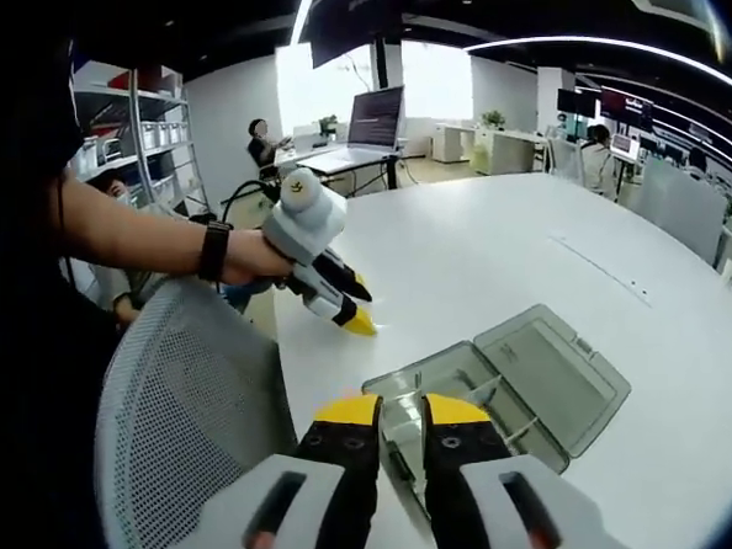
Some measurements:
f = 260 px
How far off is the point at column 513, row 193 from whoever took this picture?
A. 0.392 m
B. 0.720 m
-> B.
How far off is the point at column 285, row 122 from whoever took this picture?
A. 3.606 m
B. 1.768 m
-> A.
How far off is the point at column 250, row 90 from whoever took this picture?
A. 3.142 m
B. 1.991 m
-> A.
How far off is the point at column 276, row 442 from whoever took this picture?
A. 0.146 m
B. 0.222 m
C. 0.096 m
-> B.
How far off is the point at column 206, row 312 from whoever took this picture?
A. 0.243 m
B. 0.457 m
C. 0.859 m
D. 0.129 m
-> A.
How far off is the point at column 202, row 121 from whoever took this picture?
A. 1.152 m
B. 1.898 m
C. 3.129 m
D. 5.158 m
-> C.
